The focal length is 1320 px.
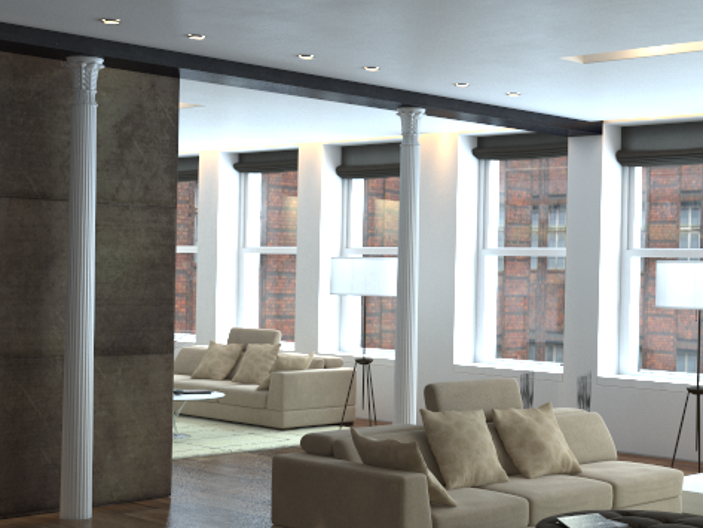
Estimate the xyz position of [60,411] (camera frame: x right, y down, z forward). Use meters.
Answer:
(-1.87, 0.95, 8.67)

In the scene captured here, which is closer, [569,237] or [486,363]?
[569,237]

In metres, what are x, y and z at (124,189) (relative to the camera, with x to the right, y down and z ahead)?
(-1.51, -0.50, 8.99)

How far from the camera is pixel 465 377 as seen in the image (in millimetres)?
13136

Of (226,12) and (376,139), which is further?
(376,139)

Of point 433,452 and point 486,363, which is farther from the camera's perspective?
point 486,363

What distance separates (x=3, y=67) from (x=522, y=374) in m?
6.11

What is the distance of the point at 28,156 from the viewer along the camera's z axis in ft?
27.9

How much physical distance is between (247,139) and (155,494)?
6.04m

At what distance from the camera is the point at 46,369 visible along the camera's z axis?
8.60 metres

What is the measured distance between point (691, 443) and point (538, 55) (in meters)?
4.40

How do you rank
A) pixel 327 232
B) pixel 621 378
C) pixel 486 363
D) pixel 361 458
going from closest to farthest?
pixel 361 458 < pixel 621 378 < pixel 486 363 < pixel 327 232

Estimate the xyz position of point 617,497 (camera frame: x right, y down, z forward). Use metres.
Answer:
(1.58, 1.39, 7.71)

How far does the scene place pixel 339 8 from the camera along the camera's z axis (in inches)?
280

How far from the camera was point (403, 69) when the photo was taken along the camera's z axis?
9.14m

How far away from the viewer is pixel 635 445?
11637 millimetres

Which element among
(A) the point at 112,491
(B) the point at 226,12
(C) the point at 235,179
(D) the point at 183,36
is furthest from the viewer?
(C) the point at 235,179

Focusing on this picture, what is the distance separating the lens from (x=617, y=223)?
12.1 m

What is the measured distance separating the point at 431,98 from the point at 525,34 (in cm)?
275

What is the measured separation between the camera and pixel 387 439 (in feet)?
23.9

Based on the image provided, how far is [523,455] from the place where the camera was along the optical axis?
7.76 m

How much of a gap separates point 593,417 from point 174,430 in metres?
5.00

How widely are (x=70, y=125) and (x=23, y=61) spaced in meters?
0.50
